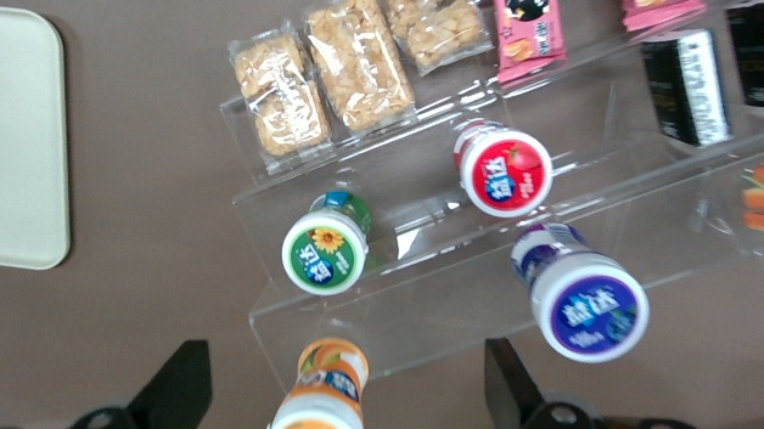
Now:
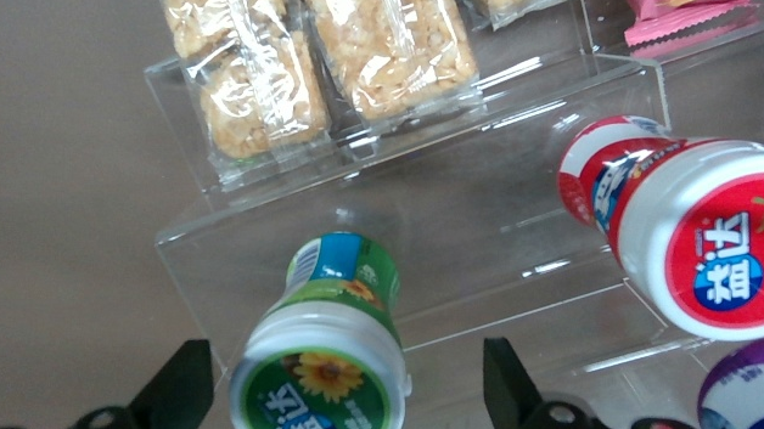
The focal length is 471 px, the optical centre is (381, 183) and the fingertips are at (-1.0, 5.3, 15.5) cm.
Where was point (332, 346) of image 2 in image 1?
[329, 225]
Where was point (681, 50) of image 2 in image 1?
[521, 85]
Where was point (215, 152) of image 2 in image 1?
[264, 151]
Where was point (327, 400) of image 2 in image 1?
[328, 252]
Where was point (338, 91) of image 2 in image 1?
[335, 114]
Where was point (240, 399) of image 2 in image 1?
[288, 253]
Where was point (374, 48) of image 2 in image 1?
[354, 88]
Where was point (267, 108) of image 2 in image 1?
[294, 125]
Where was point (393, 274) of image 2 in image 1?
[366, 212]
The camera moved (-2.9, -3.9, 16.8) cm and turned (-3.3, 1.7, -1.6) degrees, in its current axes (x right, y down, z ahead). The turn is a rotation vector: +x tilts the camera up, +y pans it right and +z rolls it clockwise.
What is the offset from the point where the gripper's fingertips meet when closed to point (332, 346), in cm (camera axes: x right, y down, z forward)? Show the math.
Same point in image 1: (329, 225)
Lens distortion: small
Corrected for the turn = (329, 225) rotated by (3.3, -1.7, 1.6) degrees = (314, 196)
Shift in y = 196 - 346 = -150 px
Pixels from centre = 196 - 183 = 13 px
Depth = (focal length · move down - pixels from centre · move ahead) / shift = (471 · (-3.9) - 13 · 16.8) / (-150) = (-1836.9 - 218.4) / (-150) = -2055.3 / (-150) = 13.7 cm
Right of the camera = (x - centre x) · depth / focal length = (332 - 381) · 13.7 / 471 = -1.4 cm
Down from the camera = (y - centre y) · depth / focal length = (346 - 183) · 13.7 / 471 = 4.7 cm
Offset = (right, down, depth) - fingertips = (-1.4, 4.7, 13.7) - (-1.0, 5.3, 15.5) = (-0.4, -0.6, -1.8) cm
Between the fingers? yes
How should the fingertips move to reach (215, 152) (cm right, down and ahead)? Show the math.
Same point in image 1: (264, 151)
Lens distortion: small
Corrected for the turn = (264, 151) rotated by (3.3, -1.7, 1.6) degrees = (250, 120)
Shift in x = 250 - 215 = 35 px
Pixels from centre = 250 - 381 = -131 px
Depth = (focal length · move right - pixels from centre · move ahead) / shift = (471 · (-2.9) - (-131) · 16.8) / 35 = (-1365.9 - (-2200.8)) / 35 = 834.9 / 35 = 23.9 cm
Right of the camera = (x - centre x) · depth / focal length = (215 - 381) · 23.9 / 471 = -8.4 cm
Down from the camera = (y - centre y) · depth / focal length = (152 - 183) · 23.9 / 471 = -1.6 cm
Offset = (right, down, depth) - fingertips = (-8.4, -1.6, 23.9) - (-1.0, 5.3, 15.5) = (-7.4, -6.9, 8.4) cm
Between the fingers? no
